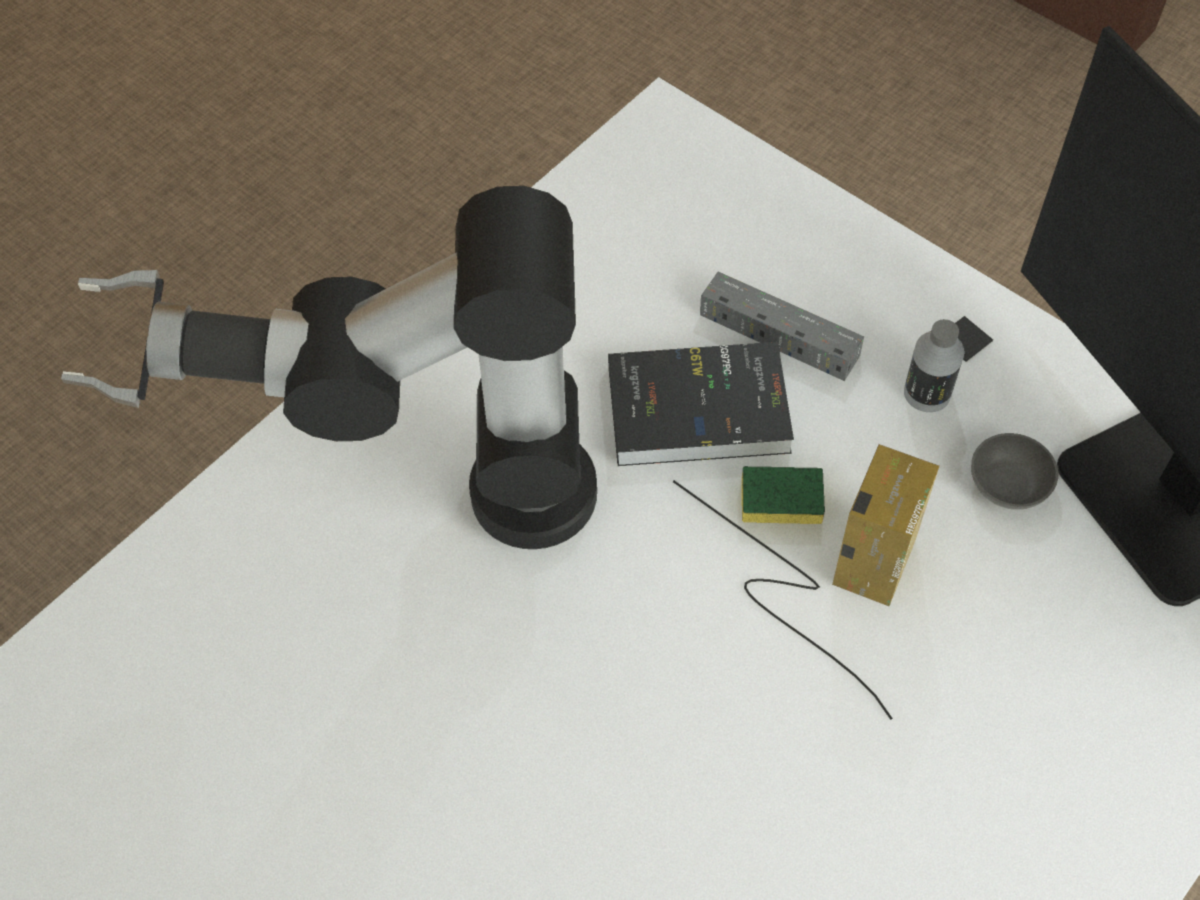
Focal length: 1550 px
Prompt: Depth reading at the box near (884, 524), in meters?
Response: 1.56

Prompt: How much more distant from the viewpoint is the spot at (24, 619) than the spot at (863, 537), in meters?
Response: 0.87

Prompt: Is the spot at (762, 394) at less than 1.2 m from the camera?
Response: no

Prompt: Of the spot at (1088, 262) and the spot at (918, 122), which one is farther from the camera?
Response: spot at (918, 122)

Prompt: How far away does the bottle near (934, 367) sit from the point where this was shot, in meters?
Response: 1.74

Prompt: How far is the box near (884, 524) located from the bottle near (934, 367), in meters?
Response: 0.27

Prompt: Say the depth of the spot at (848, 346). [meters]
Response: 1.82

Prompt: What's the distance to the spot at (508, 557) from the camera position, in meters?
Response: 1.73

